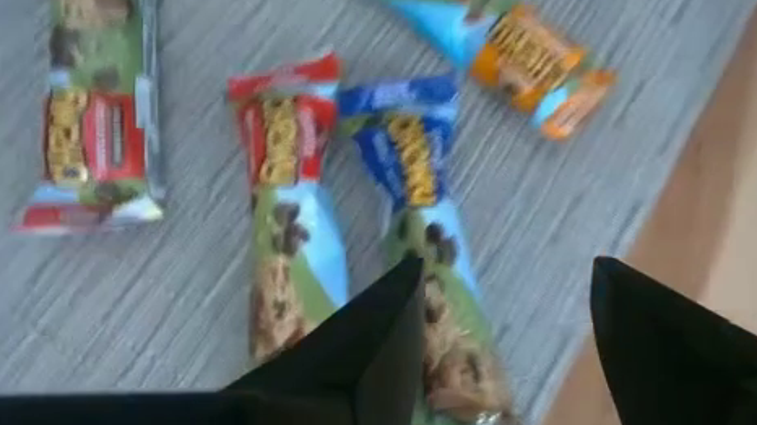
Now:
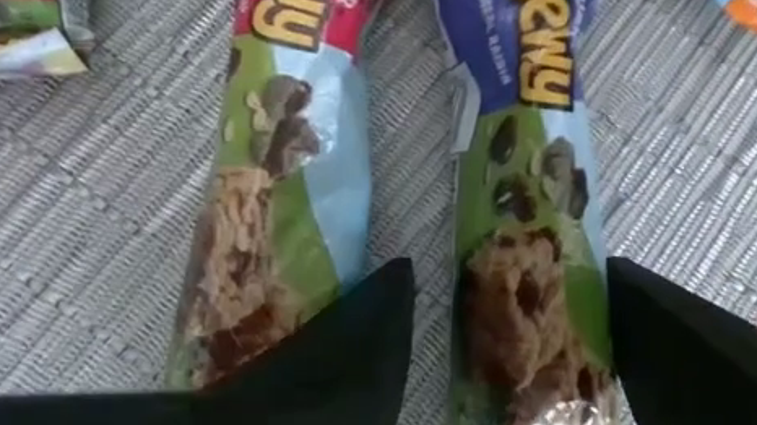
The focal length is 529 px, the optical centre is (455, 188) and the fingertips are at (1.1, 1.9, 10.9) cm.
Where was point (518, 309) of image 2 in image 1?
[426, 323]
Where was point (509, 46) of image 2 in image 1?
[398, 174]
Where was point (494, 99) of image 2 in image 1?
[400, 205]
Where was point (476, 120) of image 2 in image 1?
[390, 218]
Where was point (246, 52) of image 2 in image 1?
[260, 194]
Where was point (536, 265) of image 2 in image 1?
[431, 296]
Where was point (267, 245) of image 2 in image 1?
[292, 296]
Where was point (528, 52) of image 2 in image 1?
[409, 177]
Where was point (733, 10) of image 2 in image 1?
[546, 130]
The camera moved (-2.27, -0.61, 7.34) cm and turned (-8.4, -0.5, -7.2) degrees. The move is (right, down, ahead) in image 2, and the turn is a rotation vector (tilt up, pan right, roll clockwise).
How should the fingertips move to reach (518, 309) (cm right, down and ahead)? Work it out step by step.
Same point in image 1: (426, 323)
Lens distortion: small
Corrected for the turn = (426, 323) rotated by (8.4, 0.5, 7.2) degrees = (420, 239)
Disparity in x = 420 - 518 = -98 px
Pixels from centre = 420 - 455 = -35 px
Depth = (focal length * move right - pixels from centre * move ahead) / disparity = (529 * (-2.27) - (-35) * 7.34) / (-98) = (-1200.83 - (-256.9)) / (-98) = -943.93 / (-98) = 9.6 cm
Right of the camera = (x - centre x) * depth / focal length = (518 - 455) * 9.6 / 529 = 1.1 cm
Down from the camera = (y - centre y) * depth / focal length = (309 - 188) * 9.6 / 529 = 2.2 cm
Offset = (right, down, depth) - fingertips = (1.1, 2.2, 9.6) - (1.1, 1.9, 10.9) = (0.0, 0.3, -1.3) cm
Is that point where the fingertips would close? yes
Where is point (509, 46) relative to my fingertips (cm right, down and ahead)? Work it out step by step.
Same point in image 1: (398, 174)
Lens distortion: small
Corrected for the turn = (398, 174) rotated by (8.4, 0.5, 7.2) degrees = (409, 89)
Disparity in x = 409 - 509 = -100 px
Pixels from centre = 409 - 455 = -46 px
Depth = (focal length * move right - pixels from centre * move ahead) / disparity = (529 * (-2.27) - (-46) * 7.34) / (-100) = (-1200.83 - (-337.64)) / (-100) = -863.19 / (-100) = 8.6 cm
Right of the camera = (x - centre x) * depth / focal length = (509 - 455) * 8.6 / 529 = 0.9 cm
Down from the camera = (y - centre y) * depth / focal length = (46 - 188) * 8.6 / 529 = -2.3 cm
Offset = (right, down, depth) - fingertips = (0.9, -2.3, 8.6) - (1.1, 1.9, 10.9) = (-0.2, -4.2, -2.3) cm
Is that point where the fingertips would close? no
